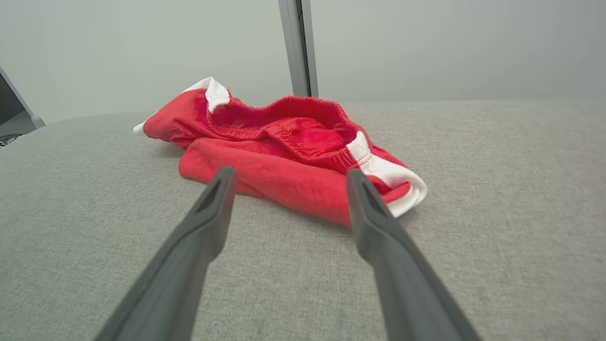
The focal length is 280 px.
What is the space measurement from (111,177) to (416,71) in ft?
1.94

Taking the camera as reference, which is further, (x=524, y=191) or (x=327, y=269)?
(x=524, y=191)

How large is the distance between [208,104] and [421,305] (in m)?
0.26

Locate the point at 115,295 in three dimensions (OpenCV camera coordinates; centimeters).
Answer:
(-12.9, 8.6, 18.6)

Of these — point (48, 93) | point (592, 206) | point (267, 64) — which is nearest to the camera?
point (592, 206)

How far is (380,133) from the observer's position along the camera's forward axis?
30.2 centimetres

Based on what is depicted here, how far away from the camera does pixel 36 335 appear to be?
0.17 metres

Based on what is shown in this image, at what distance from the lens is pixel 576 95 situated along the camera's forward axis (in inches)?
21.66

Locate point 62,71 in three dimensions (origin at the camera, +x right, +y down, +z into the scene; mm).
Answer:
(-721, -296, 776)

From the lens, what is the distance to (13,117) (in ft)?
4.96

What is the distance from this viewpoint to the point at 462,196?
21.5 centimetres

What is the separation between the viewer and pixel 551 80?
0.55m

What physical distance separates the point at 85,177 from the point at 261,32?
470 millimetres

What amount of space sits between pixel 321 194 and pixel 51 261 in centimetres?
22.7

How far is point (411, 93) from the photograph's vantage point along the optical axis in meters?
0.63

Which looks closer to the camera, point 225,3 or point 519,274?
point 519,274

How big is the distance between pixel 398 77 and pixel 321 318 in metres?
0.58

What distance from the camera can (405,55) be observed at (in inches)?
22.97

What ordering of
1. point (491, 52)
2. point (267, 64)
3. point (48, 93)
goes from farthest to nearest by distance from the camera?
point (48, 93) > point (267, 64) > point (491, 52)

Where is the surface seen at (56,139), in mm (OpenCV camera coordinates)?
(-401, -49, 426)

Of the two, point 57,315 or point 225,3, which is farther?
point 225,3

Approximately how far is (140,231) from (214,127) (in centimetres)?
11.6

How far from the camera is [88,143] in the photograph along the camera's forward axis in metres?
0.39
